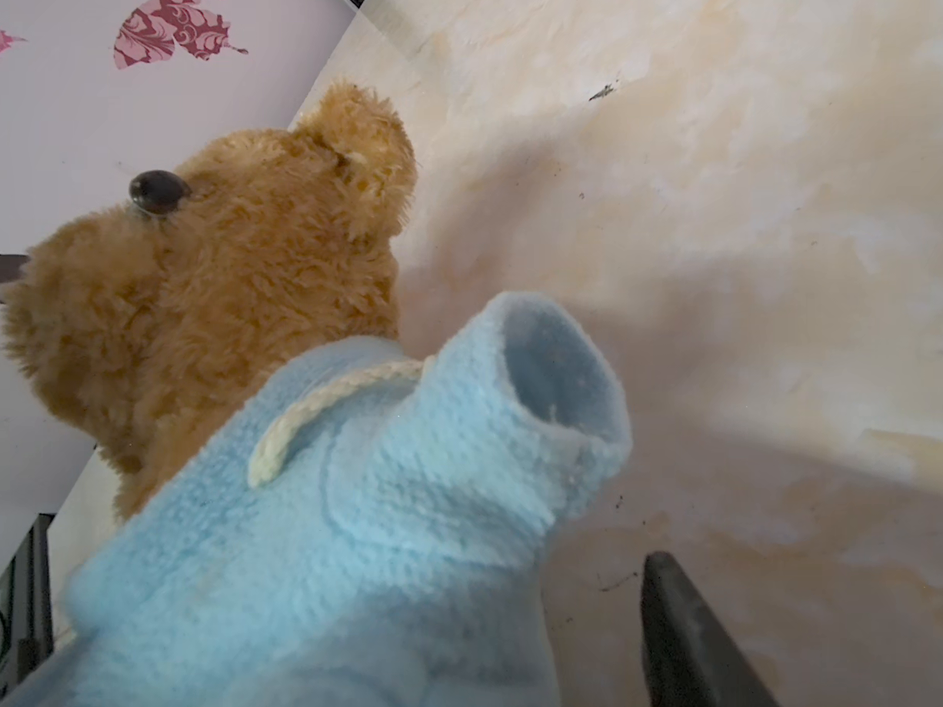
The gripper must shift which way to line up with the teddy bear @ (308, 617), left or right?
Left for the teddy bear @ (308, 617).
